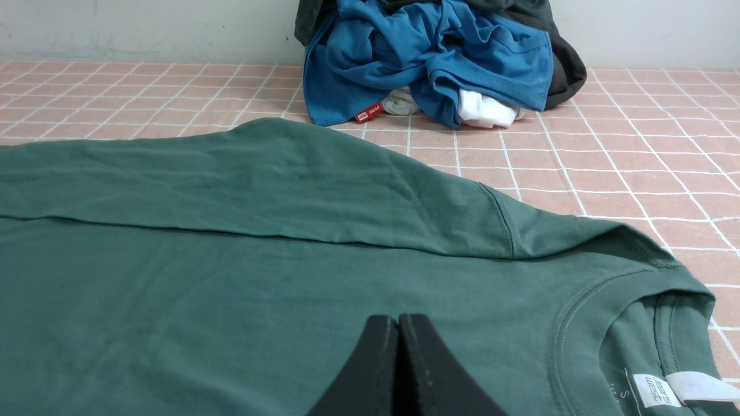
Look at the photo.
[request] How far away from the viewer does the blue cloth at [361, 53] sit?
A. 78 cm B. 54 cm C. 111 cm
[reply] B
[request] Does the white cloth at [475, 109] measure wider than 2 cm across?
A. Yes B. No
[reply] A
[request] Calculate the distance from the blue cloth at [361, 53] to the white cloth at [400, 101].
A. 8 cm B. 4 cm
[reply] A
